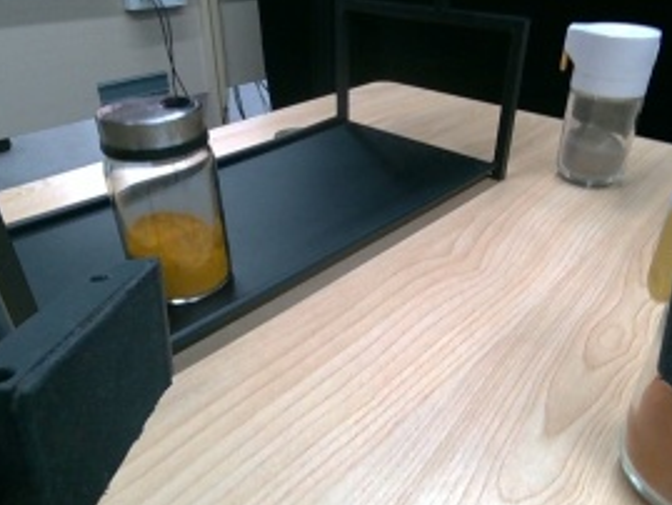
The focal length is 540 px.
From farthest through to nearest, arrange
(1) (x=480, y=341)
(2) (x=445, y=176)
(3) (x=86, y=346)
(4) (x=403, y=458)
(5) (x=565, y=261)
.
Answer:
(2) (x=445, y=176), (5) (x=565, y=261), (1) (x=480, y=341), (4) (x=403, y=458), (3) (x=86, y=346)

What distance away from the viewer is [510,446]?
0.26 meters

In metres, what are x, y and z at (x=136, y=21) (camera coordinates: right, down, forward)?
(-0.607, -0.704, 1.661)

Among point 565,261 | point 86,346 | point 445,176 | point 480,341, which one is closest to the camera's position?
point 86,346

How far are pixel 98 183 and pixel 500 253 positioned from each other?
0.37m

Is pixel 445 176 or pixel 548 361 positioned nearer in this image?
pixel 548 361

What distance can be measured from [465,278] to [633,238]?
153mm

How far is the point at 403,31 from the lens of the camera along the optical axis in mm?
1263

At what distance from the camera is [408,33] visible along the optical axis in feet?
4.10

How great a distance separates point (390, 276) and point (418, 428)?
0.13 m

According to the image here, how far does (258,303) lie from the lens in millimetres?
349

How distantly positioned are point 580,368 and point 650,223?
0.20 m

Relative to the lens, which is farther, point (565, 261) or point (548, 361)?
point (565, 261)

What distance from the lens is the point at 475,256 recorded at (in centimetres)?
40.1

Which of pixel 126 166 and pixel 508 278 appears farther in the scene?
pixel 508 278

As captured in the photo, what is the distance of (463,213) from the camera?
460 millimetres

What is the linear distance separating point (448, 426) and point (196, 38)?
1810 millimetres

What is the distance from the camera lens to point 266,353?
1.037ft

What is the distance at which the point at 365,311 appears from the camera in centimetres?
34.9

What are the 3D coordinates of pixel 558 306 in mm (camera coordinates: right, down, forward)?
(145, 35, 348)

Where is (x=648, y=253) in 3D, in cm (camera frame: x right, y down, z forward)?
(23.7, 0.1, 40.1)

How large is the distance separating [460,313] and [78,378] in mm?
296

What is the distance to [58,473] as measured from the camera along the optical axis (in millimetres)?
67
